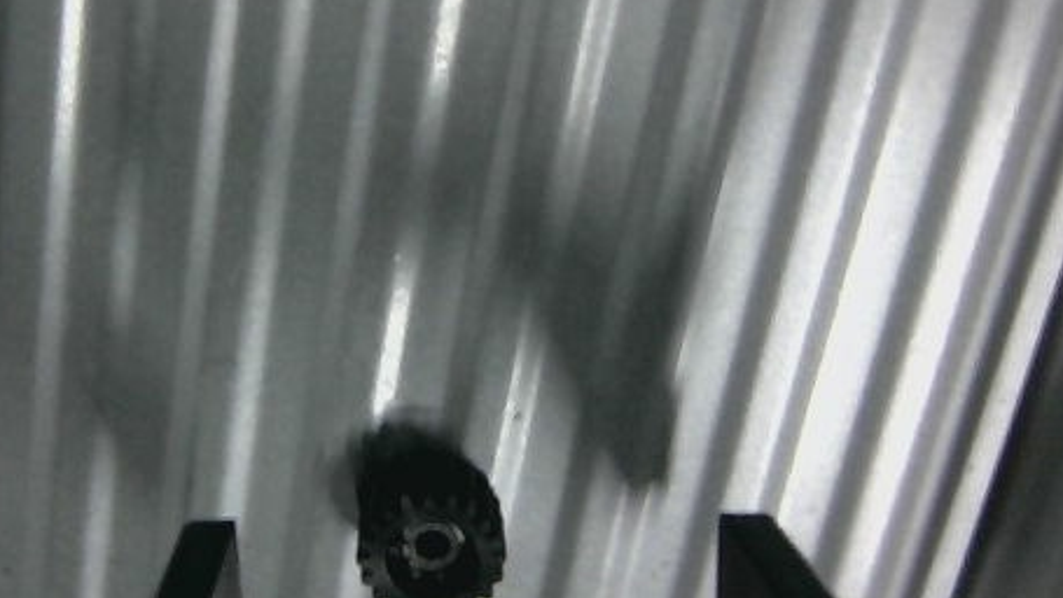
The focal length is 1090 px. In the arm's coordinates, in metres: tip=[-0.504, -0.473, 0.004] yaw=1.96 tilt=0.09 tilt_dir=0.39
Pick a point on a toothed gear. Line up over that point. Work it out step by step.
Toothed gear: at (428, 508)
Spot straight below the gripper: (474, 566)
Offset right in the image ≈ -0.007 m
Offset up in the image ≈ 0.009 m
Image right, in the arm's axes = (cos(yaw), sin(yaw)) = (cos(1.96), sin(1.96)) = (-0.379, 0.925)
Image up, in the arm's axes = (-sin(yaw), cos(yaw)) = (-0.925, -0.379)
Move = offset right · image right + offset up · image up = -0.007 · (-0.379, 0.925) + 0.009 · (-0.925, -0.379) = (-0.006, -0.010) m
New position = tip + move = (-0.504, -0.473) + (-0.006, -0.010) = (-0.510, -0.483) m
Length of the move = √((-0.006)² + (-0.010)²) = 0.012 m
Lined up before moving (within 0.02 m)? 0.012 < 0.02, so yes
